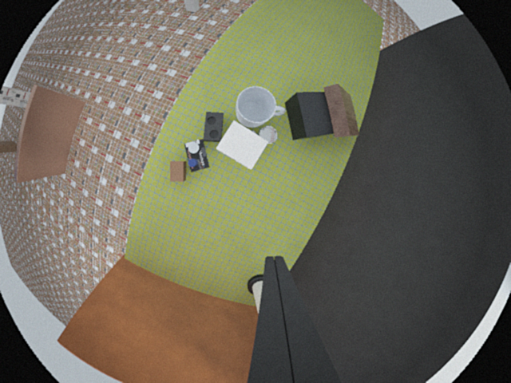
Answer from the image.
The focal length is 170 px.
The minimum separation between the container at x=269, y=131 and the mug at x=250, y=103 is 9 millimeters.
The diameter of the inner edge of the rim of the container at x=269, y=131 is 45 millimeters.
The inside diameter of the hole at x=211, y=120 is 23 millimeters.
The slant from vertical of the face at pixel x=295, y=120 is 0°.
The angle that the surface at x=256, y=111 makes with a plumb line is 90°.
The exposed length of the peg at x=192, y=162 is 32 millimeters.
